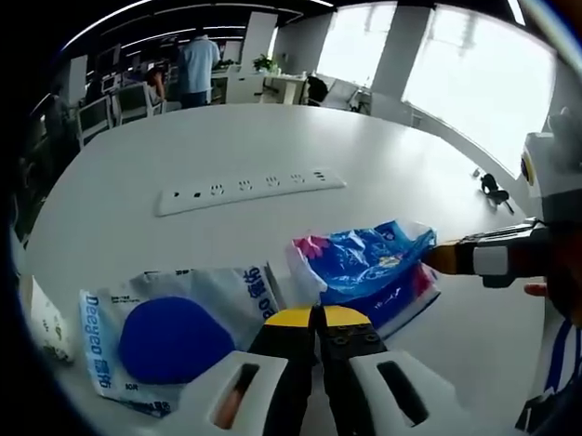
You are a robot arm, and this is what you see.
Q1. Tell me the distance from the viewpoint to the white desk seen at (273, 142).
a: 65 millimeters b: 410 millimeters c: 120 millimeters d: 222 millimeters
A1. b

Q2. Any idea how far the white pouch seen at (171, 328) is from the white desk seen at (273, 142)?
a: 390 millimeters b: 652 millimeters
A2. a

Q3. What's the camera's distance to the white pouch seen at (171, 328)?
a: 197 millimeters b: 118 millimeters c: 70 millimeters d: 42 millimeters
A3. b

Q4. Which is closer to where the photo was taken from, the power strip seen at (250, 188) or the blue tissue pack seen at (371, 264)?
a: the power strip b: the blue tissue pack
A4. b

Q5. Need depth of point (238, 65) from the camera.
a: 3302 millimeters b: 1970 millimeters c: 9282 millimeters d: 5536 millimeters
A5. a

Q6. does the camera sit more than 240 millimeters from point (439, 268)
a: Yes b: No
A6. b

Q7. So how far away from us is point (461, 211) in this picture?
a: 350 millimeters b: 141 millimeters c: 90 millimeters d: 222 millimeters
A7. a

